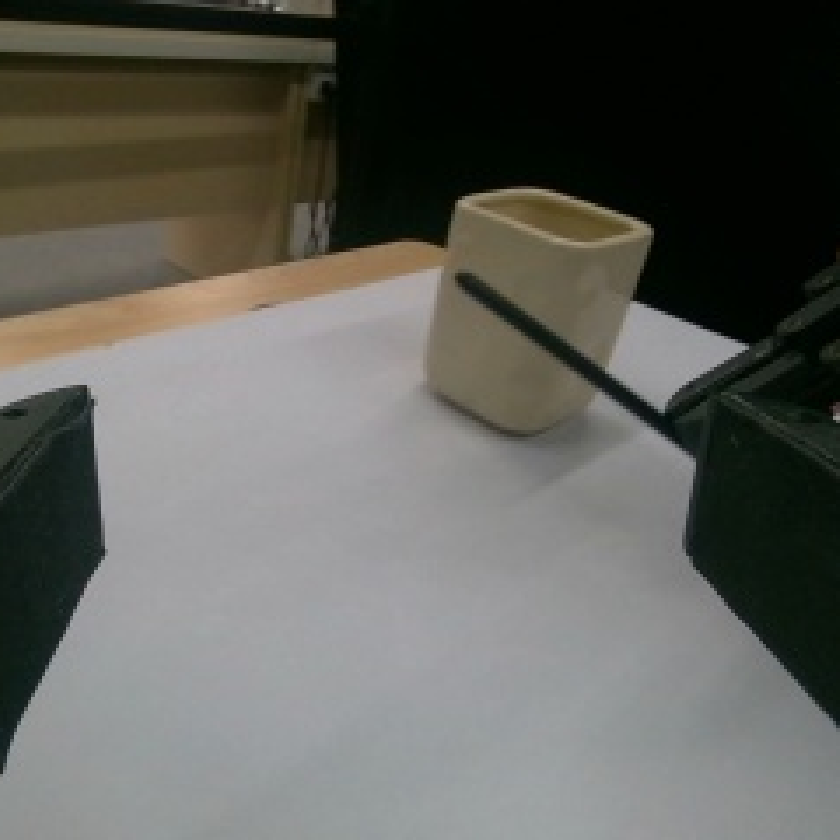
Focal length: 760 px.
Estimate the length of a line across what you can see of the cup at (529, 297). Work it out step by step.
Real size ≈ 12.8 cm
Opposite edges: (488, 421), (562, 199)
Size in the image = sqrt((562 - 488)^2 + (421 - 199)^2) = 234 px
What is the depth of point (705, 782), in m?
0.235
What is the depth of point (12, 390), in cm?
38.1
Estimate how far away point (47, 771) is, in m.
0.213
